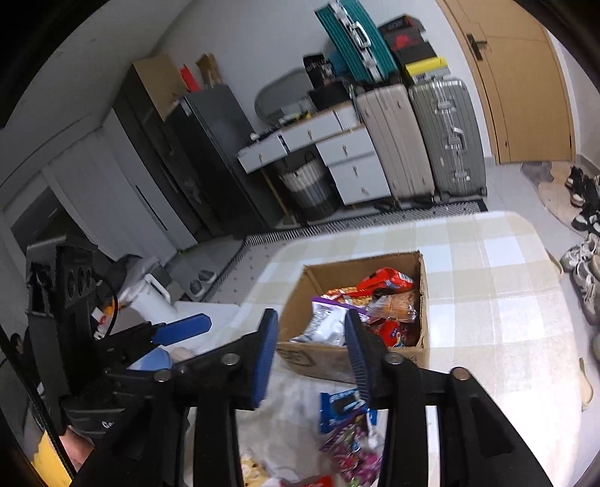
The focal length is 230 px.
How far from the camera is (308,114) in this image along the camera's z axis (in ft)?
4.506

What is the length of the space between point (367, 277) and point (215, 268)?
207.5cm

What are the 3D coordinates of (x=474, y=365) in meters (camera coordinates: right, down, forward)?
(0.227, 0.147, 0.234)

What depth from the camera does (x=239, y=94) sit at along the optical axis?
5.680ft

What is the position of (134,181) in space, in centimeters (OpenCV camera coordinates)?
(-247.8, -109.1, 239.5)

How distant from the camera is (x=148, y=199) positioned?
256.1 centimetres

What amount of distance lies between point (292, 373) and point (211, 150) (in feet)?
6.258

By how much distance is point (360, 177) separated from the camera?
149.9cm

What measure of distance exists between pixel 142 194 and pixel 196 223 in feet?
3.496

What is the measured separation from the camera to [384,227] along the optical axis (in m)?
0.566

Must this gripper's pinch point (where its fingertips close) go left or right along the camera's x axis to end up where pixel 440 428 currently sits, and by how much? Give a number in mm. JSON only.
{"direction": "right", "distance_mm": 43}

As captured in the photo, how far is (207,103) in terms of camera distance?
150.6cm

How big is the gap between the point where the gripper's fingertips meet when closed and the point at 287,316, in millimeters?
234

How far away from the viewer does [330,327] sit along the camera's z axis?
0.303 meters

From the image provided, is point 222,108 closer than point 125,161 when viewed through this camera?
Yes

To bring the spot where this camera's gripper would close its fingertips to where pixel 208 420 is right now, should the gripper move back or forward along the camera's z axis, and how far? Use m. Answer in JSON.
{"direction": "back", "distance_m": 0.079}

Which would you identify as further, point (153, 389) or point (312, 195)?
point (312, 195)

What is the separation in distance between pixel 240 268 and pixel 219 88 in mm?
1707

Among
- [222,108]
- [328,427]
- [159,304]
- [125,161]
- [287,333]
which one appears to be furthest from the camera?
[125,161]

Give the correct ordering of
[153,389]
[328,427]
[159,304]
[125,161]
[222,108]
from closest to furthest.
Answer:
[153,389], [328,427], [159,304], [222,108], [125,161]

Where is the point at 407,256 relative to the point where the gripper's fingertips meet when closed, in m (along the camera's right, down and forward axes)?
(0.141, -0.041, 0.187)

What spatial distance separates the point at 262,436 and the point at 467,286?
43.2 centimetres

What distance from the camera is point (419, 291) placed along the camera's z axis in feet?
1.016

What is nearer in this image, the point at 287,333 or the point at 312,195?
the point at 287,333

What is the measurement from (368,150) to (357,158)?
0.337 ft

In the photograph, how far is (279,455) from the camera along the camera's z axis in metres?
0.256

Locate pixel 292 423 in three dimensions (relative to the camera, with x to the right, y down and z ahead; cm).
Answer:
(-2.8, 25.9, 29.5)
